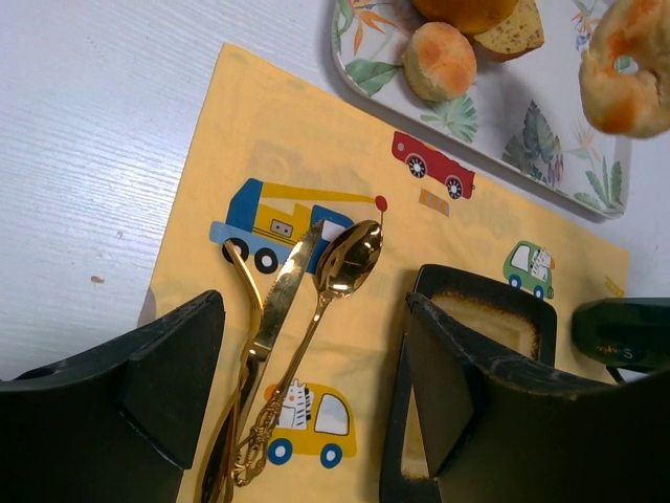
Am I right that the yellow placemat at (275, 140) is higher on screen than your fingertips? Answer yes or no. yes
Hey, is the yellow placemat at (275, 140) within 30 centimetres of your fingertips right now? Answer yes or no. yes
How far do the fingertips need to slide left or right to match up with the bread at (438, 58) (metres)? 0.094 metres right
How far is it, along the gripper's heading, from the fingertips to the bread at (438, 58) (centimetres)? 25.5 centimetres
